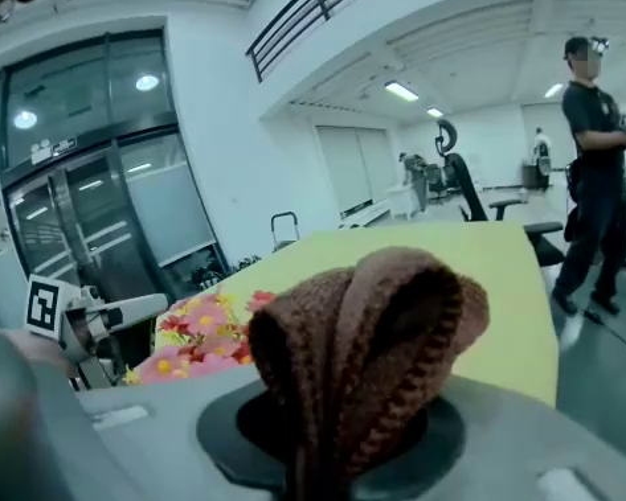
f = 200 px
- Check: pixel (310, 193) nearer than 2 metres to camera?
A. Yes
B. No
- B
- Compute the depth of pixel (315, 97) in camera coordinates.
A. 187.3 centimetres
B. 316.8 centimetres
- B
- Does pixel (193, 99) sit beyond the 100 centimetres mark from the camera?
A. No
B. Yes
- B
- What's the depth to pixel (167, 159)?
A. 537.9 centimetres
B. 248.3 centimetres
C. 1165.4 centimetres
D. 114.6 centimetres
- B
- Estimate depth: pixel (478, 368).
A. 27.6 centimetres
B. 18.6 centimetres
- B
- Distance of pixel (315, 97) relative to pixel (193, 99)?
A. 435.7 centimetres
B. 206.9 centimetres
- B
